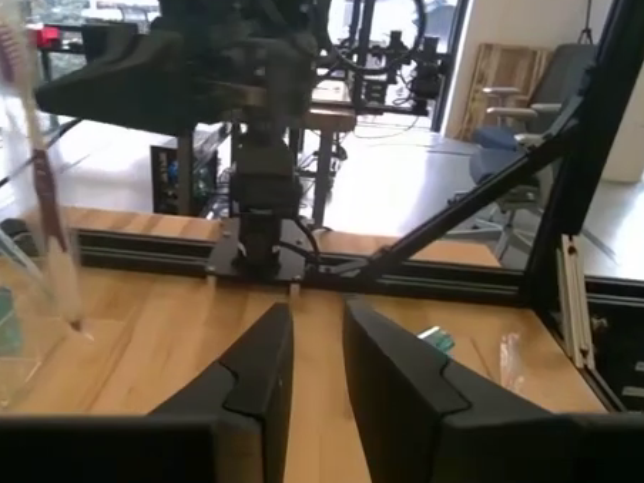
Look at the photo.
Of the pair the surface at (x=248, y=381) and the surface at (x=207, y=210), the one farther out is the surface at (x=207, y=210).
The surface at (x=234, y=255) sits 60.6 cm from the camera.
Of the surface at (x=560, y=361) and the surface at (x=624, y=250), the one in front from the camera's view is the surface at (x=560, y=361).
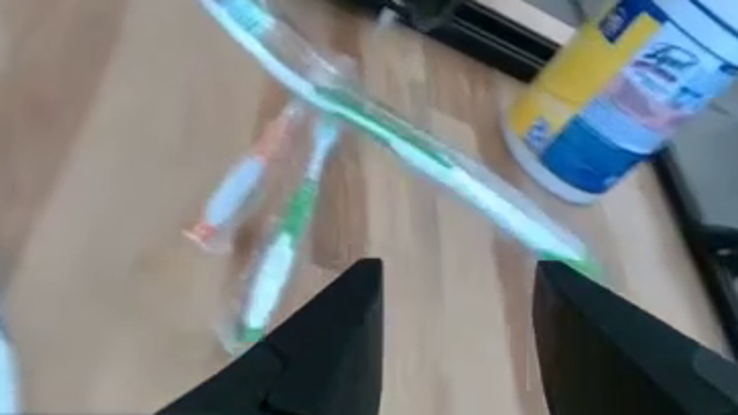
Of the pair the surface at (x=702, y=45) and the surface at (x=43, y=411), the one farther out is the surface at (x=702, y=45).
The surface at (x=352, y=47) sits 51.8 cm from the camera.
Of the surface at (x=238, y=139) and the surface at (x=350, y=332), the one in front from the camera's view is the surface at (x=350, y=332).
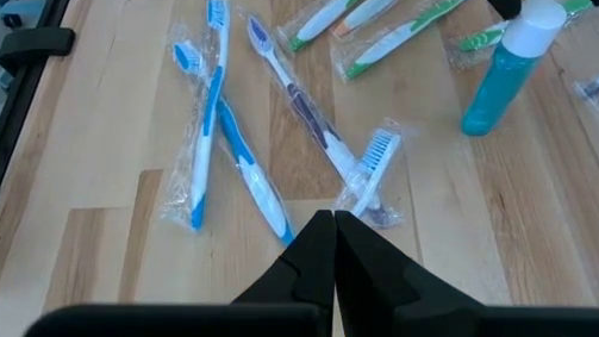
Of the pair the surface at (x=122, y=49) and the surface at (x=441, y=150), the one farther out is the surface at (x=122, y=49).
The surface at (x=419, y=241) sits 23.0 cm from the camera.
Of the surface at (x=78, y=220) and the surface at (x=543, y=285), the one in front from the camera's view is the surface at (x=543, y=285).
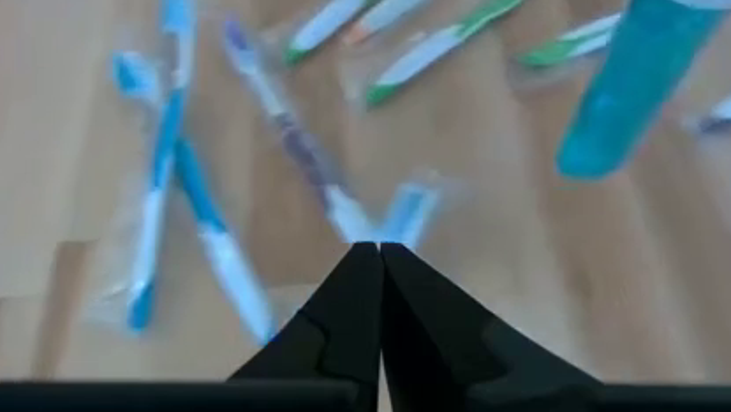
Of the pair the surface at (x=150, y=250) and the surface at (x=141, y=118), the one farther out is the surface at (x=141, y=118).
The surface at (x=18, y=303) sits 24.1 cm from the camera.
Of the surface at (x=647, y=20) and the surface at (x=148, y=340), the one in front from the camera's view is the surface at (x=647, y=20).
